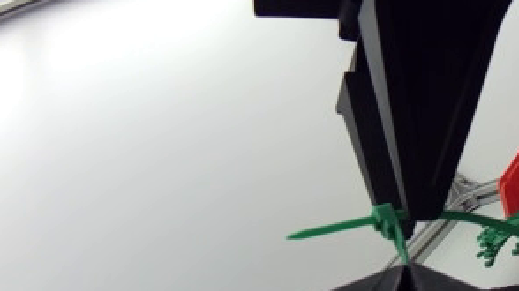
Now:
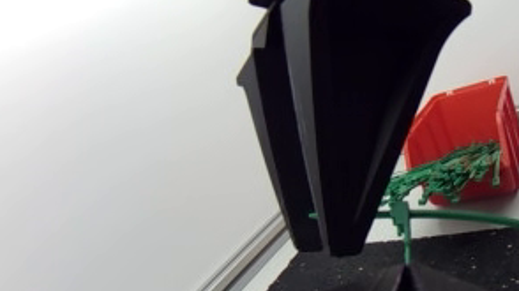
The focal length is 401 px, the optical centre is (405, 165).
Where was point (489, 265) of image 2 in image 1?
out of view
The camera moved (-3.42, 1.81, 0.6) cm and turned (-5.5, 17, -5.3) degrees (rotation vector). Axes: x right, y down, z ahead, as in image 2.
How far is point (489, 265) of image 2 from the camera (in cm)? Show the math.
Same point in image 1: out of view, so can't triangulate
Estimated depth: about 40.9 cm
